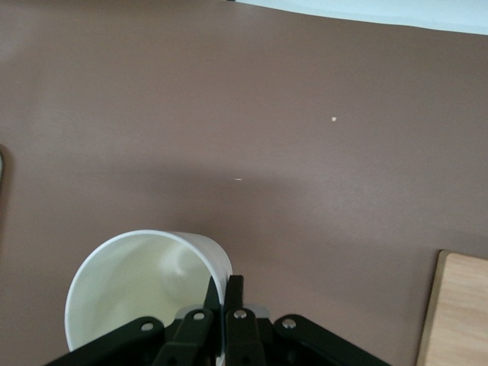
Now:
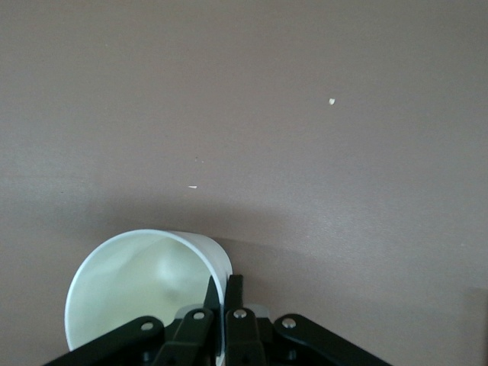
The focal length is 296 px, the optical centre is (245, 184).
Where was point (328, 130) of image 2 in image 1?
[332, 140]
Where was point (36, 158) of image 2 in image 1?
[137, 160]
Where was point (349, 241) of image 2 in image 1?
[344, 215]
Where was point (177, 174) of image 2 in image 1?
[230, 170]
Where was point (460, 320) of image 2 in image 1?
[415, 265]
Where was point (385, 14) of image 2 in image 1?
[378, 51]
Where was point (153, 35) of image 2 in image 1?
[209, 71]
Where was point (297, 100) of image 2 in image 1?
[311, 118]
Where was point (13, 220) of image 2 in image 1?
[126, 201]
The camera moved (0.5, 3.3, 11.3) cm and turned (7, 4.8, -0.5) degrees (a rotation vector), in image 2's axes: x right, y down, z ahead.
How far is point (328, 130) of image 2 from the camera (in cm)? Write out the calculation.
Same point in image 1: (332, 140)
Lens distortion: small
With the camera's turn undone = (332, 140) rotated by (-7, -4.8, 0.5) degrees = (305, 178)
Shift in y = 178 - 130 = 48 px
Pixels from centre = 178 - 184 = -6 px
Depth = (focal length × move down - pixels from centre × move ahead) / shift = (296 × 3.3 - (-6) × 11.3) / 48 = (976.8 - (-67.8)) / 48 = 1044.6 / 48 = 21.8 cm
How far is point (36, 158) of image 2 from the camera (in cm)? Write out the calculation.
Same point in image 1: (137, 160)
Lens distortion: small
With the camera's turn undone = (137, 160) rotated by (-7, -4.8, 0.5) degrees = (108, 195)
Shift in x = 108 - 36 = 72 px
Pixels from centre = 108 - 245 = -137 px
Depth = (focal length × move right - pixels from centre × move ahead) / shift = (296 × 0.5 - (-137) × 11.3) / 72 = (148 - (-1548.1)) / 72 = 1696.1 / 72 = 23.6 cm
